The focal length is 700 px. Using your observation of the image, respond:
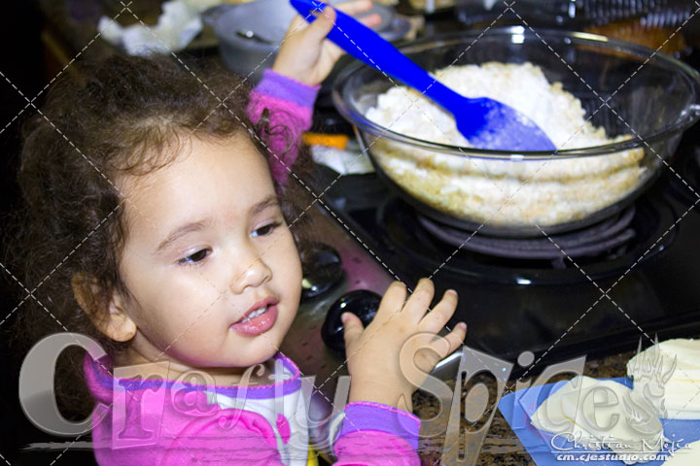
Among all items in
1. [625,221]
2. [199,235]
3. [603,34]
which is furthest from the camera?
[603,34]

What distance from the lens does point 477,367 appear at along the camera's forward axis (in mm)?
606

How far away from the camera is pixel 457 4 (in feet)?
4.12

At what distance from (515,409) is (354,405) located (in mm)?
138

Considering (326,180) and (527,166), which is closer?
(527,166)

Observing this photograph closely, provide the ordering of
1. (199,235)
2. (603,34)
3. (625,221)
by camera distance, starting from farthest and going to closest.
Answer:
(603,34)
(625,221)
(199,235)

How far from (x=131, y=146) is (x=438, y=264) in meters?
0.33

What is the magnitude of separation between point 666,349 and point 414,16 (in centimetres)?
84

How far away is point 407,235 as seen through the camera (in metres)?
0.79

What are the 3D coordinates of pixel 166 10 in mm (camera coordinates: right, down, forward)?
(-339, -413, 1298)

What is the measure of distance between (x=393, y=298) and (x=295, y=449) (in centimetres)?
17

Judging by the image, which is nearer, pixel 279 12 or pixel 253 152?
pixel 253 152

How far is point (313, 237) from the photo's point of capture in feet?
2.63

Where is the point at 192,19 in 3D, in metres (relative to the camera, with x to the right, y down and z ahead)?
(-0.28, -0.39, 1.27)

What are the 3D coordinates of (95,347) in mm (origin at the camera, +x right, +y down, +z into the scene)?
(-237, 107, 655)

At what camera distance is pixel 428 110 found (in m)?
0.81

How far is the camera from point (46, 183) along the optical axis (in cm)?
64

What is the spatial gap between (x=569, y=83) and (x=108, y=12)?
93 cm

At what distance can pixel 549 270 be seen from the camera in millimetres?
709

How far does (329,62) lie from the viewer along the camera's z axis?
0.90 metres

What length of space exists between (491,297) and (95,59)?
0.49 meters

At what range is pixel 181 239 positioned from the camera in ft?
1.87

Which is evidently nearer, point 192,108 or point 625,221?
point 192,108
